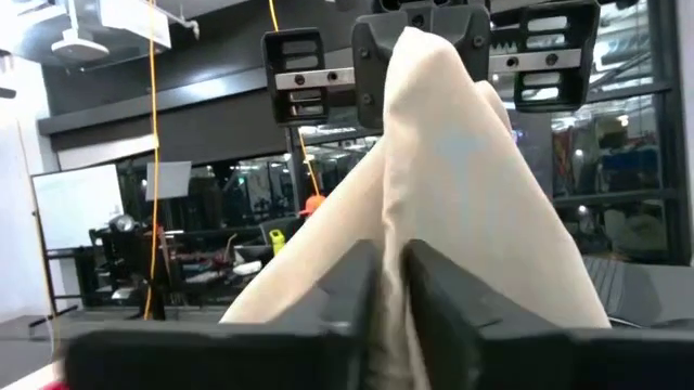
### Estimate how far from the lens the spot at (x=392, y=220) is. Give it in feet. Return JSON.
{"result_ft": 0.4}

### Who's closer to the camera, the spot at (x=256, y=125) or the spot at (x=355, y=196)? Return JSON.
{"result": "spot at (x=355, y=196)"}

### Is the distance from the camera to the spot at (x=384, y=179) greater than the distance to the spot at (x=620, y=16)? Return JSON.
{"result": false}

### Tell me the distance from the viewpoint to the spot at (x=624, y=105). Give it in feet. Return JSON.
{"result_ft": 9.8}

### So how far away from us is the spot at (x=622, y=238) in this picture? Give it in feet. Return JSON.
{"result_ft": 9.9}

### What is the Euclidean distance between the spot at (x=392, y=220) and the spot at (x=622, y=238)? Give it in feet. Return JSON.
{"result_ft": 12.3}

